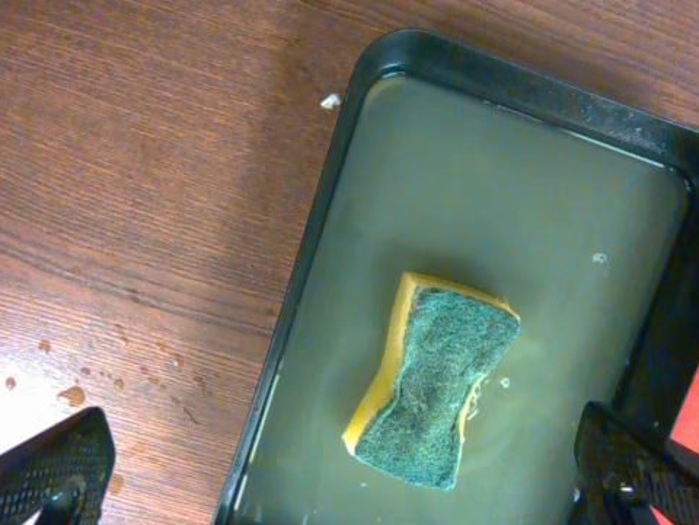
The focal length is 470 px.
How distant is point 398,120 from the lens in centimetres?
23.1

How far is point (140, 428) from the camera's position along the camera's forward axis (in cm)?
24.4

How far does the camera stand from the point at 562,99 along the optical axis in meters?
0.209

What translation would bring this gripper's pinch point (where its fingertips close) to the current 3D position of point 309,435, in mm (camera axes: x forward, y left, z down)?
(149, 19, 55)

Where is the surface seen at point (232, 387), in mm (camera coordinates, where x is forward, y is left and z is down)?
(244, 61, 65)

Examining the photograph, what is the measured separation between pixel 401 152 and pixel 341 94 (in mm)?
41

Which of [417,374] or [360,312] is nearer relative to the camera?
[417,374]

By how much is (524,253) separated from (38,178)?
0.806 feet

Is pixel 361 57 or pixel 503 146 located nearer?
pixel 361 57

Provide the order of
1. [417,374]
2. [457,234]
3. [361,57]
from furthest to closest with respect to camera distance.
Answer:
[457,234]
[417,374]
[361,57]

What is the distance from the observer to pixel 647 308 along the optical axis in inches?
9.69

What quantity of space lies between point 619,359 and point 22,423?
12.32 inches

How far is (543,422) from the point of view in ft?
0.820

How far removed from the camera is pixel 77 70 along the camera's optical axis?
22.7cm

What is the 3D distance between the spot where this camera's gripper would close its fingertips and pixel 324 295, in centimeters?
14.4

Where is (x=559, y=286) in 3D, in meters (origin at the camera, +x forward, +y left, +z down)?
(0.244, -0.108, 0.012)

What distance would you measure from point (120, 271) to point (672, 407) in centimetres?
27.2

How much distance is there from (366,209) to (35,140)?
16.6 centimetres

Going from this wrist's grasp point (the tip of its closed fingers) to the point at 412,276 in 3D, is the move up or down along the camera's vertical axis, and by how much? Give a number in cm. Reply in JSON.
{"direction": "up", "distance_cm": 2.7}

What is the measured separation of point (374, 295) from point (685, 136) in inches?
6.15

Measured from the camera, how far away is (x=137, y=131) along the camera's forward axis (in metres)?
0.231

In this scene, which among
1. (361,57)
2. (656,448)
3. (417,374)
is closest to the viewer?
(656,448)

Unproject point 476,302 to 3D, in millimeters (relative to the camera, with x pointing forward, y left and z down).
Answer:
(216, -58, 18)

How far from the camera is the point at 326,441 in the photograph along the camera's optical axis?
24.5cm

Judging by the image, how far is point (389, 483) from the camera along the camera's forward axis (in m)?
0.249

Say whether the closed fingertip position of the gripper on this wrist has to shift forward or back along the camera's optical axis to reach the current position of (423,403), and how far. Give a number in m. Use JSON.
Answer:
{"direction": "forward", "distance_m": 0.125}
